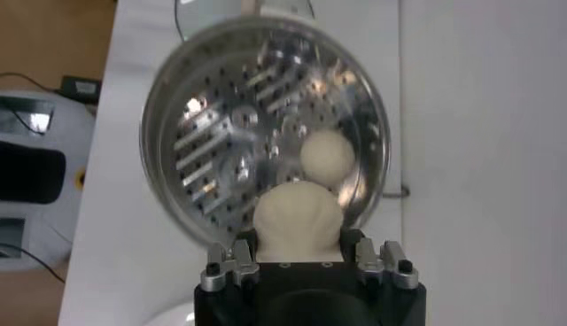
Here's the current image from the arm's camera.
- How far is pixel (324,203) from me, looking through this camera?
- 23.1 cm
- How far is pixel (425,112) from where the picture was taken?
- 63.9 cm
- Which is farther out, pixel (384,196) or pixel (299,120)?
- pixel (384,196)
